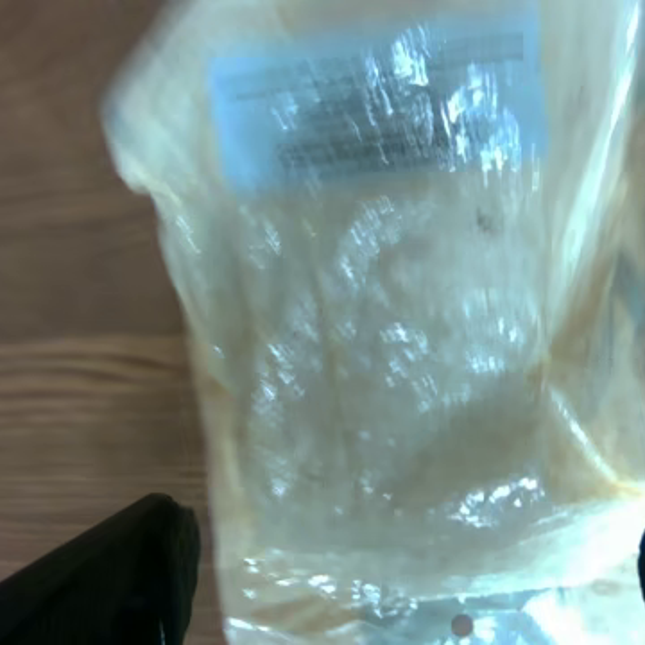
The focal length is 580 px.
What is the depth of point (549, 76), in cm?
13.1
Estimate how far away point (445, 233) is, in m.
0.141
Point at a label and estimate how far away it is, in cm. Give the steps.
Pixel: (343, 106)
Edges: (215, 121), (541, 87)
Size in the image = √((541 − 215)² + (121 − 87)²) = 328 px
Actual size ≈ 7.7 cm
Depth = focal length × actual size / size in the image = 580 × 7.7 / 328 = 13.6 cm
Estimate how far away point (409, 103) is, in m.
0.131
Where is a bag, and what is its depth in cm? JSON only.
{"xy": [382, 151], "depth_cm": 13.5}
